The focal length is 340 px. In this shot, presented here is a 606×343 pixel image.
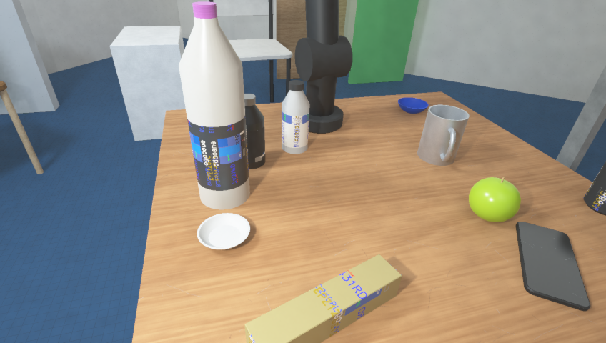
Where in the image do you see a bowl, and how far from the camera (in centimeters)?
(223, 231), 52.9 centimeters

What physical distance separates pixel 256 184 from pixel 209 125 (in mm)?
184

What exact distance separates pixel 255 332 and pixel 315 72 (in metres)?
0.554

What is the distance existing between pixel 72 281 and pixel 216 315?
1.057 meters

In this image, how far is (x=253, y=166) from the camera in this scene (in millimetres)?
681

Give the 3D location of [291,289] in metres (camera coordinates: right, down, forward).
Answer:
(-0.015, 0.155, 0.449)

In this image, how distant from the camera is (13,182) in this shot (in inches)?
64.39

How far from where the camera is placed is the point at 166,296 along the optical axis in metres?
0.432

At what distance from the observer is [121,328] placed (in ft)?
3.429

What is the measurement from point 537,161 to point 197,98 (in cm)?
72.7

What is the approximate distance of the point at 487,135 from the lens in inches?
33.59

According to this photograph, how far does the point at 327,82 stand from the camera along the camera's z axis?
2.562 feet

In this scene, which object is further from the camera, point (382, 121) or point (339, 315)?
point (382, 121)

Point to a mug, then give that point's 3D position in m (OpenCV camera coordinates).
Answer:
(442, 134), at (0.282, -0.074, 0.686)

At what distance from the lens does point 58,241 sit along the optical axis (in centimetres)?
133.3

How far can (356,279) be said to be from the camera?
0.415m

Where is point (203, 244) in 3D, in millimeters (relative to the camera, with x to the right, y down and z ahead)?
(-143, 105, 487)

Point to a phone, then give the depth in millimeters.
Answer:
(550, 266), 489 millimeters

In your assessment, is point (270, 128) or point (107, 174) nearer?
point (270, 128)

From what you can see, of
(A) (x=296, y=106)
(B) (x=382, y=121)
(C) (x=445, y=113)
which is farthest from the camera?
(B) (x=382, y=121)

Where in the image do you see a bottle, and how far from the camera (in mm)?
[295, 119], 696 mm
